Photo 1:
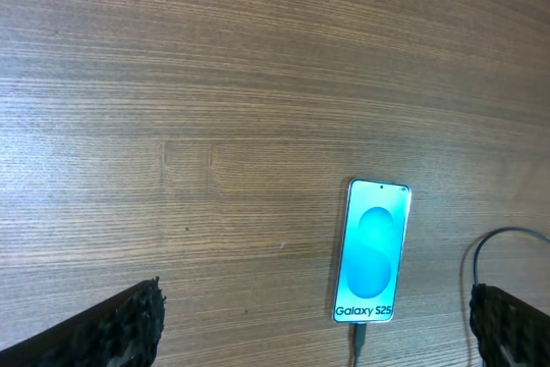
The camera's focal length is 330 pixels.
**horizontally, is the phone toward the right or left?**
right

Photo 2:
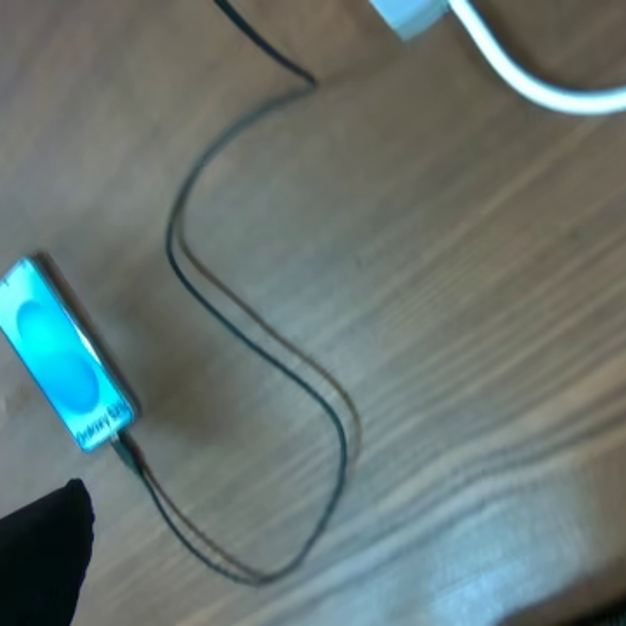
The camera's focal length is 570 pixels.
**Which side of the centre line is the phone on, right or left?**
left

